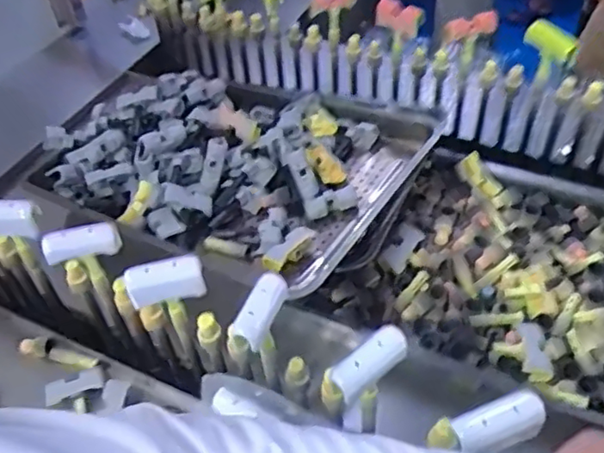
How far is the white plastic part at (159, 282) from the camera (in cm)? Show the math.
Edge pixels: (126, 289), (202, 273)
Actual span ≈ 8.2 cm
Apparent span = √((202 − 126)² + (289 − 273)²) = 78 px
Focal length ≈ 610 px
Distance = focal length × actual span ÷ apparent span = 610 × 8.2 ÷ 78 = 64.1 cm
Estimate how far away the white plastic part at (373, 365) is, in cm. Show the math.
Edge pixels: (339, 388), (403, 333)
Actual span ≈ 7.7 cm
Apparent span = √((403 − 339)² + (388 − 333)²) = 84 px
Distance = focal length × actual span ÷ apparent span = 610 × 7.7 ÷ 84 = 55.9 cm
